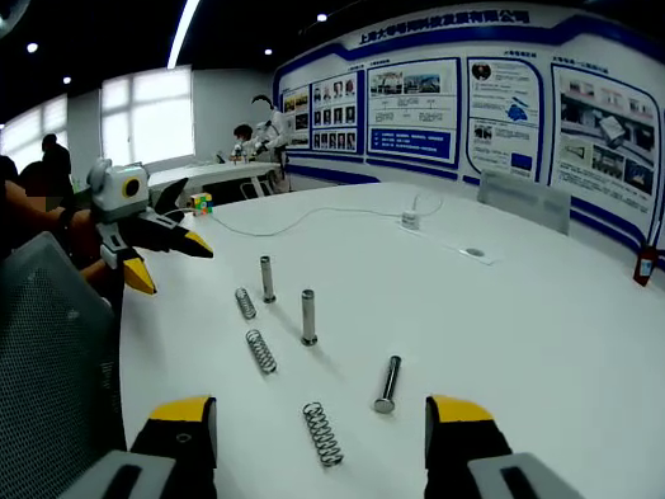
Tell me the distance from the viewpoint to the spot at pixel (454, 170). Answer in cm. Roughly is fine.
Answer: I'd say 217 cm.
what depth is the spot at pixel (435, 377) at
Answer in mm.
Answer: Roughly 213 mm.
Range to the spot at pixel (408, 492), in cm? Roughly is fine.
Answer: Estimated at 12 cm.
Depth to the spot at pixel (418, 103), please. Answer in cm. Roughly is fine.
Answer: Estimated at 222 cm.
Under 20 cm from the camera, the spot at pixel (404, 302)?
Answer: no
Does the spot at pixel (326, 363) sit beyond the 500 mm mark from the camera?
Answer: no
